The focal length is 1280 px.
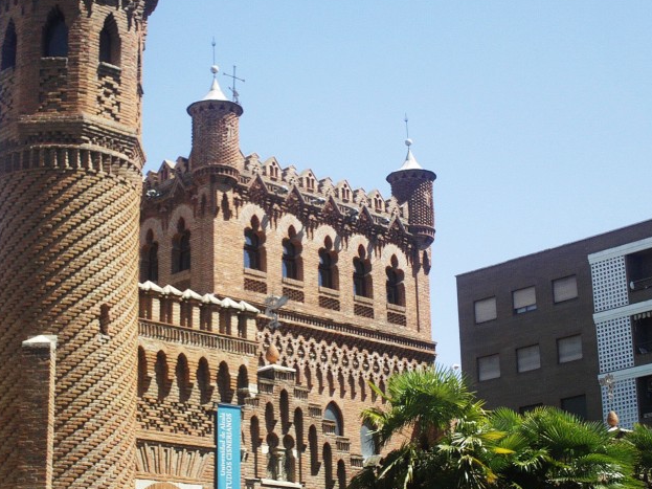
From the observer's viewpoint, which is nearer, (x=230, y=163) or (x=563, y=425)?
(x=563, y=425)

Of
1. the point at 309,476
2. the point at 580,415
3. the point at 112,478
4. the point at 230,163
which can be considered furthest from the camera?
the point at 580,415

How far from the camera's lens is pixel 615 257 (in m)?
56.9

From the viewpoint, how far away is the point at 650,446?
30.0 metres

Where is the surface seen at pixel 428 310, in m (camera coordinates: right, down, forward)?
(3.49, 2.25, 43.63)

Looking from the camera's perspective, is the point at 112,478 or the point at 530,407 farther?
the point at 530,407

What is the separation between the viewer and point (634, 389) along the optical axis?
55.2 m

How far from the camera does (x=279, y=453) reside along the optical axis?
31105mm

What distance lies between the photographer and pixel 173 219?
39.0m

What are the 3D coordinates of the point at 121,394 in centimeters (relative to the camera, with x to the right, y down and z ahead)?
(-415, 305, 2583)

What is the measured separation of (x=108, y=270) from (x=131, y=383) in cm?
240

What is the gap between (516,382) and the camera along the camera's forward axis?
194ft

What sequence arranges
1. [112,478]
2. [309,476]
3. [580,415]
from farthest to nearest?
1. [580,415]
2. [309,476]
3. [112,478]

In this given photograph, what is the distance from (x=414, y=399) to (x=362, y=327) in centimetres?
1343

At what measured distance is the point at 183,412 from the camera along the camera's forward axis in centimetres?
2822

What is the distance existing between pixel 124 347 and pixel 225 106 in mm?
13765

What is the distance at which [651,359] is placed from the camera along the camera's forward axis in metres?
55.0

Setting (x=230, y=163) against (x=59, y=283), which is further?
(x=230, y=163)

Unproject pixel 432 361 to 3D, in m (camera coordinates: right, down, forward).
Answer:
(3.58, 3.94, 43.03)

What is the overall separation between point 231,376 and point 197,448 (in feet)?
6.76

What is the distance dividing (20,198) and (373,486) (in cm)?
944

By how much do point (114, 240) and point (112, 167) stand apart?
1603mm

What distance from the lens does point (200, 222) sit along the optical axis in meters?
38.0
